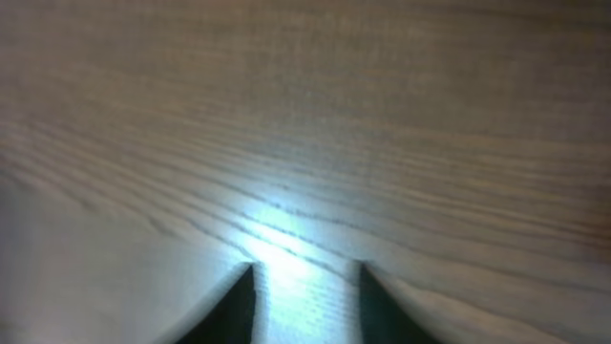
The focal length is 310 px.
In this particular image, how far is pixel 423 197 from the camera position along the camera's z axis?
202mm

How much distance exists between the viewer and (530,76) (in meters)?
0.17

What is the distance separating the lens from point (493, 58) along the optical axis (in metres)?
0.17

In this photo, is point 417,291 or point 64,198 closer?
point 417,291

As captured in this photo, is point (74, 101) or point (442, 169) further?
point (74, 101)

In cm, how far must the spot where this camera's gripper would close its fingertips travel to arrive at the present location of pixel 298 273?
15.3

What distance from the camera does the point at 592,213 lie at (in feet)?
0.58

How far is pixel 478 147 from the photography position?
0.19 meters

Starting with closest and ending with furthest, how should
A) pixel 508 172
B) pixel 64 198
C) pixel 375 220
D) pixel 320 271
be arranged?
pixel 508 172 → pixel 375 220 → pixel 320 271 → pixel 64 198

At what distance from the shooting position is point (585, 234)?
0.18 metres

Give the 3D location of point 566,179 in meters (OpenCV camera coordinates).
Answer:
(0.152, 0.005, 0.176)

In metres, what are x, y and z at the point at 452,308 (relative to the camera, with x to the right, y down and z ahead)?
(0.102, 0.094, 0.211)

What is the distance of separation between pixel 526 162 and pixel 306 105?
5.46 inches

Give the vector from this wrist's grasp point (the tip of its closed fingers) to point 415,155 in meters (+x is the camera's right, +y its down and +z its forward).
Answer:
(0.073, -0.045, 0.103)

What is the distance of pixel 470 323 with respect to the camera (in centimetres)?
20.9

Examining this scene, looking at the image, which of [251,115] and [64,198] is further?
[64,198]

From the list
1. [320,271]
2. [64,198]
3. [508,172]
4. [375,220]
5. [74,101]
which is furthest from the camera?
[64,198]

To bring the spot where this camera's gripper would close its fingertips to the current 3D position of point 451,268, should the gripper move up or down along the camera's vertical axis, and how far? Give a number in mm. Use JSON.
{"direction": "down", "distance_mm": 30}

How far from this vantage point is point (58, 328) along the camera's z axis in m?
0.35

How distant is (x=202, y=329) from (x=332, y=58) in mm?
180

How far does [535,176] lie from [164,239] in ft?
0.93

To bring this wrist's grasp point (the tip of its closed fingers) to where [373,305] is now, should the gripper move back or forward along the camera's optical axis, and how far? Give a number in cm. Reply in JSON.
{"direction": "back", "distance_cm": 2.4}

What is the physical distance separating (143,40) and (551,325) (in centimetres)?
34.8

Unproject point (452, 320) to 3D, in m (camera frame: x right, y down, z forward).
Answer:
(0.103, 0.104, 0.212)

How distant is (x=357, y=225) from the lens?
219 mm

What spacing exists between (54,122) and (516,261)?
39.1 centimetres

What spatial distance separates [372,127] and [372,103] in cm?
1.5
